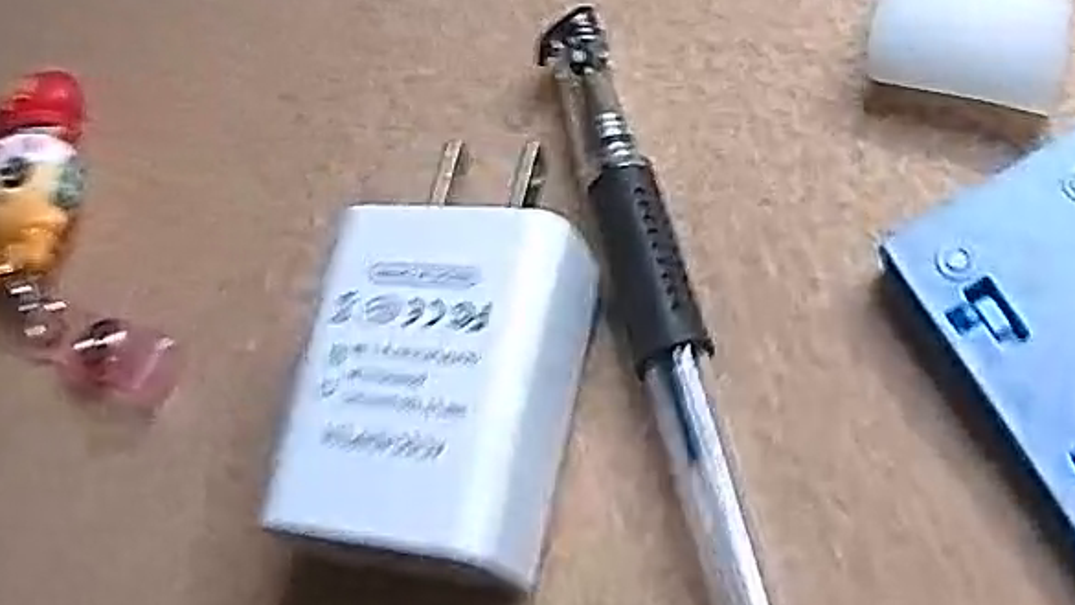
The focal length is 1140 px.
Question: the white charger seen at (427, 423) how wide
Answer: 3.6cm.

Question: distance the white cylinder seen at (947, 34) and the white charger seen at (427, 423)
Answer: 9.3cm.

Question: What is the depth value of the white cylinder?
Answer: 16.0cm.

